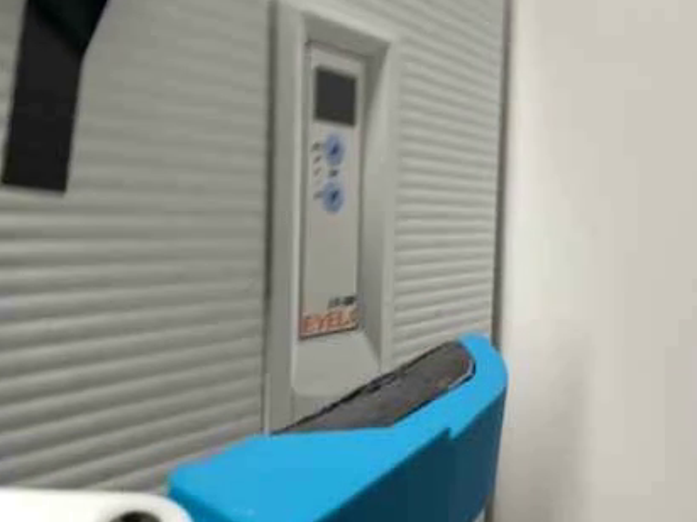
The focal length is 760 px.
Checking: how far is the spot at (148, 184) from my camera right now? 21.8 centimeters.
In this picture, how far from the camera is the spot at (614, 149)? 31.8 centimeters.
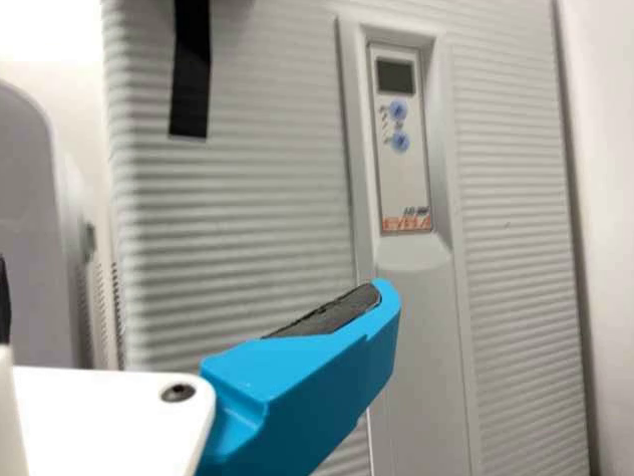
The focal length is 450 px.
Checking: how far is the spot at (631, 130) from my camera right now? 23.7 centimeters.
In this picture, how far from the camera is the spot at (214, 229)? 20.4 centimeters.
